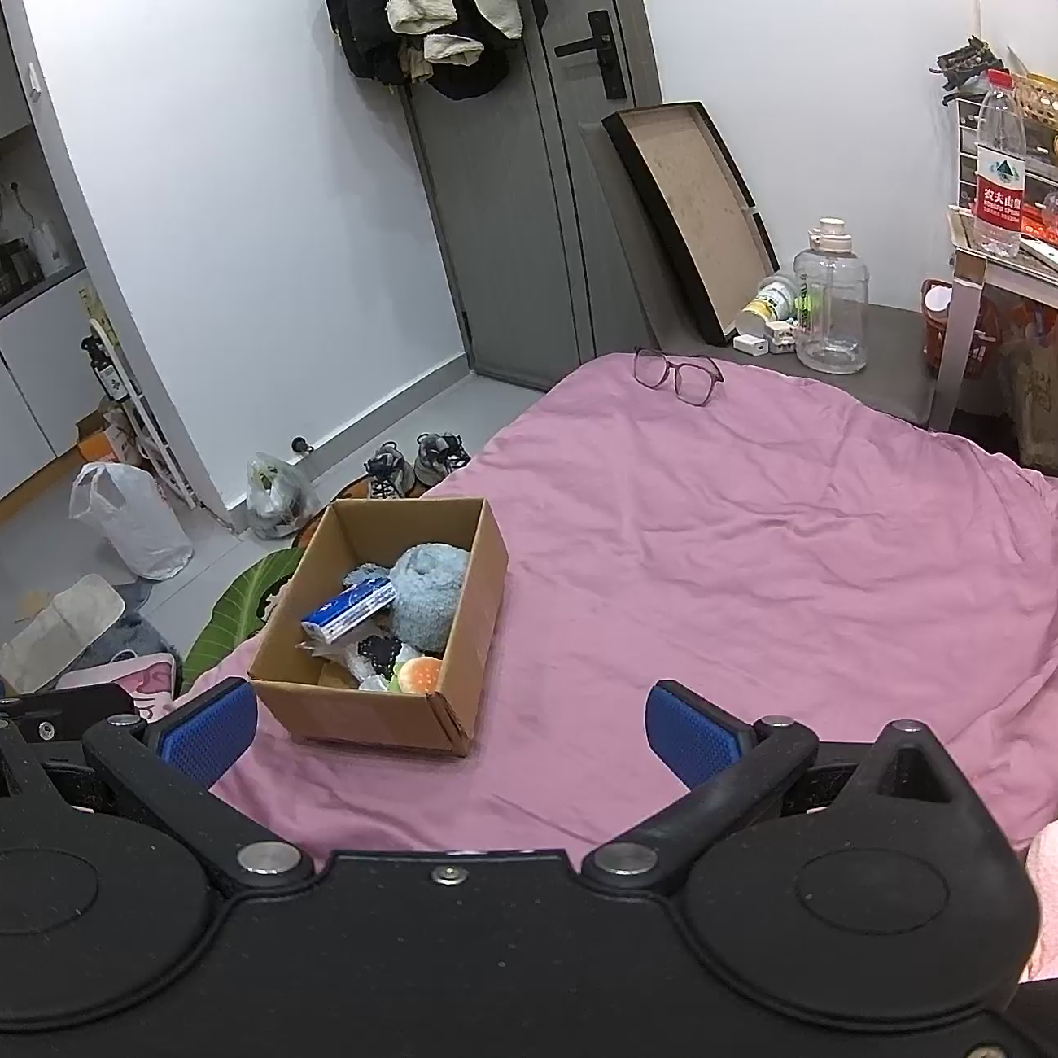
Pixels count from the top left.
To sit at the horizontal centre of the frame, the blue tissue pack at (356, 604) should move right.
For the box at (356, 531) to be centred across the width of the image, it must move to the right.
